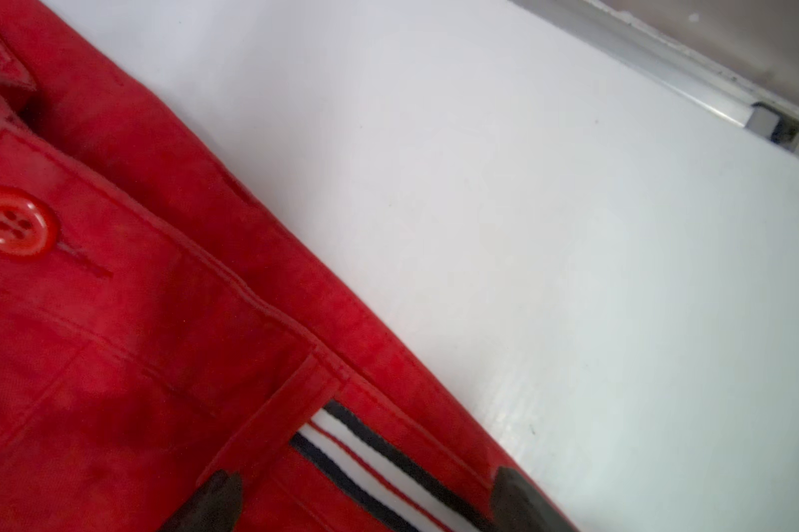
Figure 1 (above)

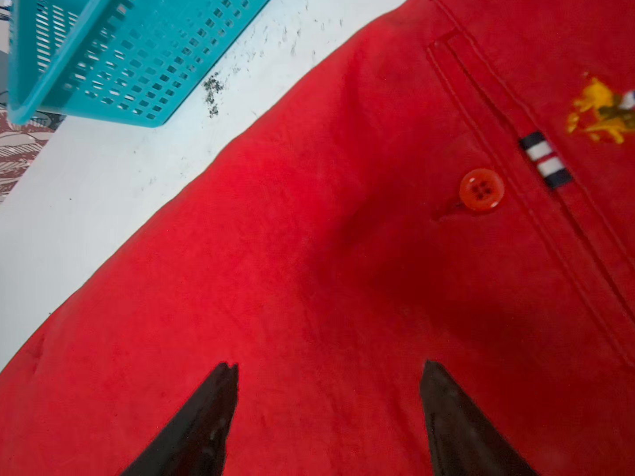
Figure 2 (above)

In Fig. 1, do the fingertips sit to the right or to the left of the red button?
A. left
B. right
B

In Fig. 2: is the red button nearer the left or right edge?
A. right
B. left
A

